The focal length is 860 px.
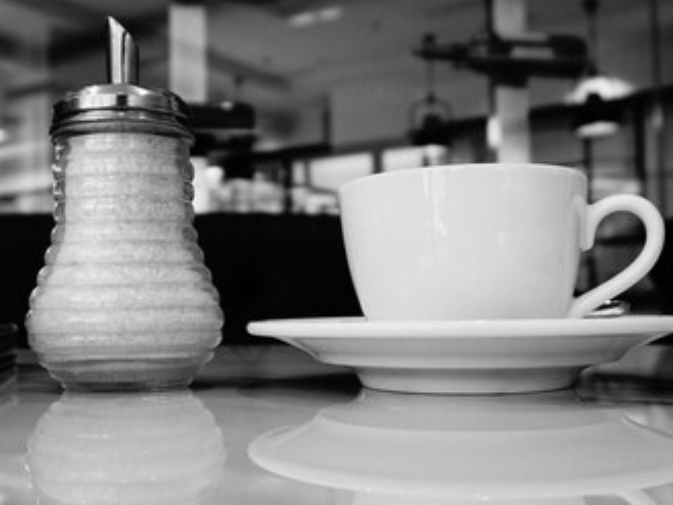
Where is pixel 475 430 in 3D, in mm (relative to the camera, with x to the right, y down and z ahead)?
(53, 68, 329)

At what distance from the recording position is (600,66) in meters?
3.69

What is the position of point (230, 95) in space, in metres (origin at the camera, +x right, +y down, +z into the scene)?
(-0.41, -0.61, 3.29)

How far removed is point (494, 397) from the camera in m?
0.44

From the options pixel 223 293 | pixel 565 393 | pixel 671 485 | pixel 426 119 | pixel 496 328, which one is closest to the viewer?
pixel 671 485

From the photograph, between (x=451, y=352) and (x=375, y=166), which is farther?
(x=375, y=166)

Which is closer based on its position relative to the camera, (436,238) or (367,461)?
(367,461)

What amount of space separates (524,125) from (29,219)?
248 centimetres

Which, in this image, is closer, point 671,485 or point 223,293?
point 671,485

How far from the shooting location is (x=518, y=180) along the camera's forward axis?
0.46m

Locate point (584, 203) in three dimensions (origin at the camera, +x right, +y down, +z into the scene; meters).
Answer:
(0.15, -0.03, 0.51)

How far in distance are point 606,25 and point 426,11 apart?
0.82 meters

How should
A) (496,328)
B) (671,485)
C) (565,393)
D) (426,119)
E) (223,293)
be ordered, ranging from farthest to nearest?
(426,119)
(223,293)
(565,393)
(496,328)
(671,485)

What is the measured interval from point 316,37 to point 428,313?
3.14m

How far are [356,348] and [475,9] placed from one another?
10.7ft

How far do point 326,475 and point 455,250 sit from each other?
0.24 m

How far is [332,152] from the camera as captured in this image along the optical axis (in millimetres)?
3445

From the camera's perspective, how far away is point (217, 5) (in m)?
3.33

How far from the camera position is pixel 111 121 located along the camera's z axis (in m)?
0.44

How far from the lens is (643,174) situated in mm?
3712

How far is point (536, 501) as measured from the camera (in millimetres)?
206

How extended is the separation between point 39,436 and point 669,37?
12.7ft

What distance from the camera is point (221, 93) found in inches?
129
